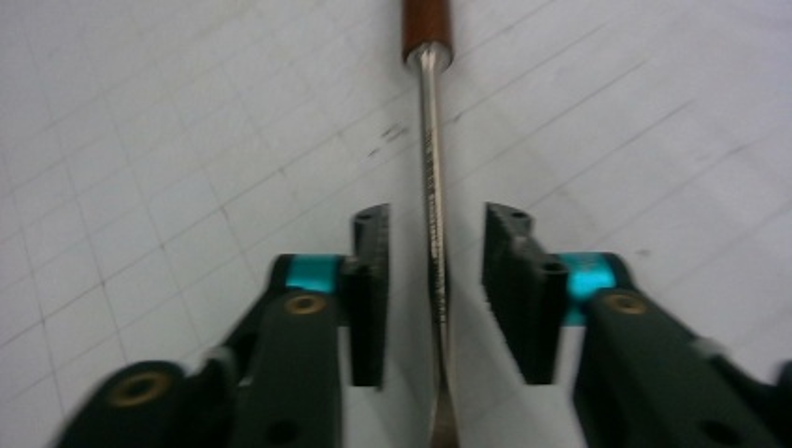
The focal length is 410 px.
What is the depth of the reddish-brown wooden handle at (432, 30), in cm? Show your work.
Physical span ≈ 1.6 cm
Endpoints: (402, 30), (451, 30)
Span in pixels = 451 − 402 = 49 px
Depth = focal length × physical span ÷ span in pixels = 410 × 1.6 ÷ 49 = 13.4 cm
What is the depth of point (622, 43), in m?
0.136
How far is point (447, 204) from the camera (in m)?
0.127
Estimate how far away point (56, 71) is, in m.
0.178
